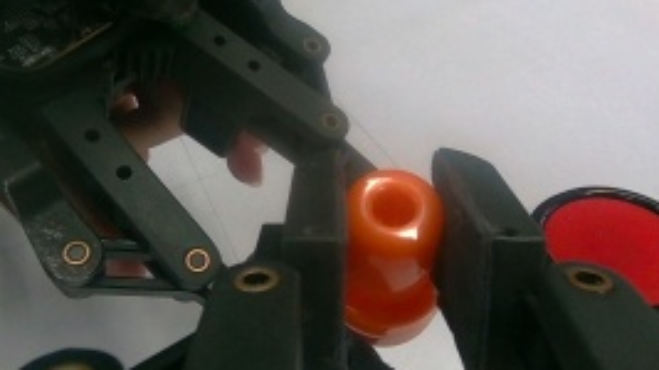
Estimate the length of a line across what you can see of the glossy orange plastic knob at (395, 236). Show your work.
True size ≈ 3.2 cm
Edge pixels: (392, 344), (397, 171)
Size in pixels = √((397 − 392)² + (344 − 171)²) = 173 px
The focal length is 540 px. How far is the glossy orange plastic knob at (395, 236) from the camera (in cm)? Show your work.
Distance = focal length × true size / size in pixels = 540 × 3.2 / 173 = 10.0 cm
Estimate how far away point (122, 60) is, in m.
0.13
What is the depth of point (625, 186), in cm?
25.4
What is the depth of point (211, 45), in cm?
13.0
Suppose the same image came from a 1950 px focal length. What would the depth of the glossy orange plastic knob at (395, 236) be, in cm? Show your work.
Distance = focal length × true size / size in pixels = 1950 × 3.2 / 173 = 36.1 cm
